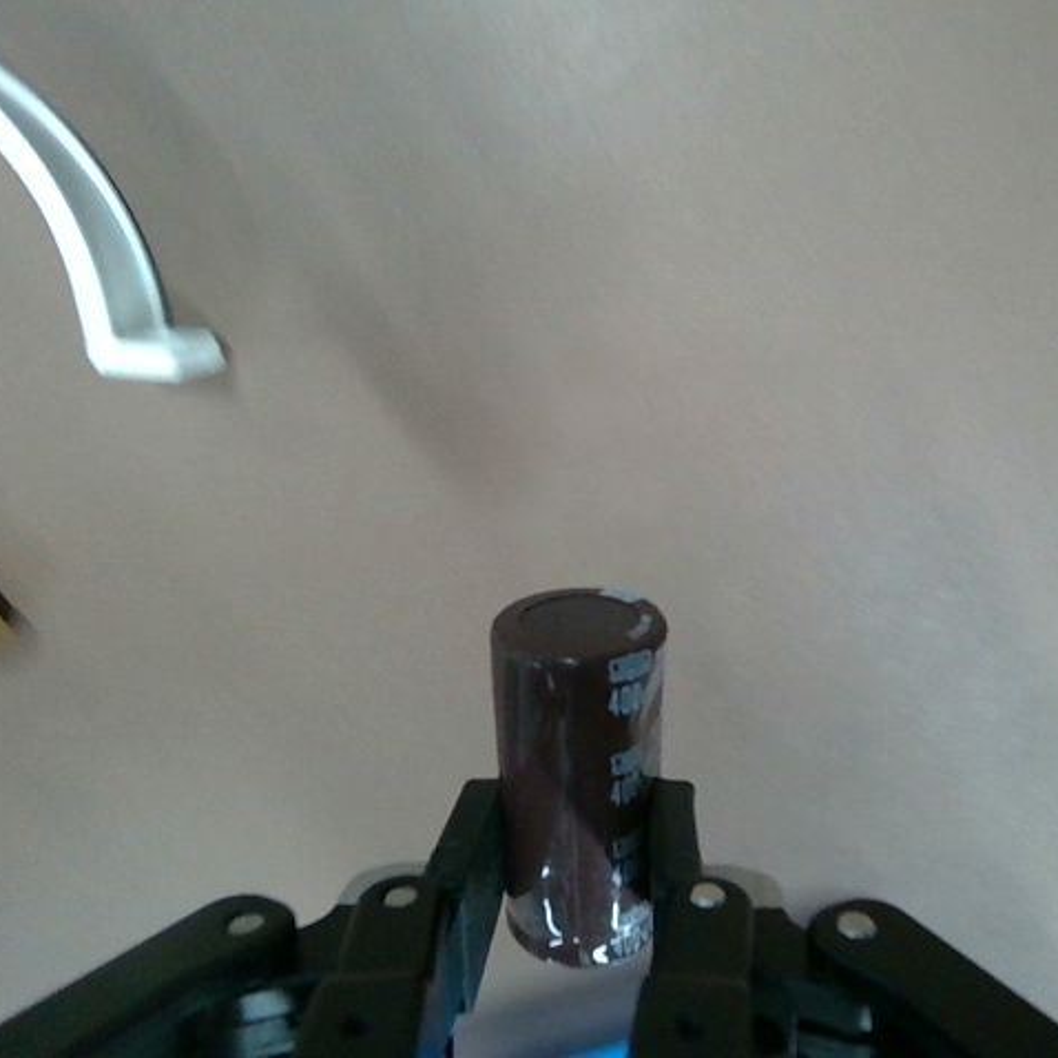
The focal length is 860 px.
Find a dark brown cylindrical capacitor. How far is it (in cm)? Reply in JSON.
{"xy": [574, 649], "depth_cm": 13.6}
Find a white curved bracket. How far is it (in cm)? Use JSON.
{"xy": [131, 339], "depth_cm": 24.0}
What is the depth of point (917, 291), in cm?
24.5
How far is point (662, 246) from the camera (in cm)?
24.4
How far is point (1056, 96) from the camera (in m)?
0.227
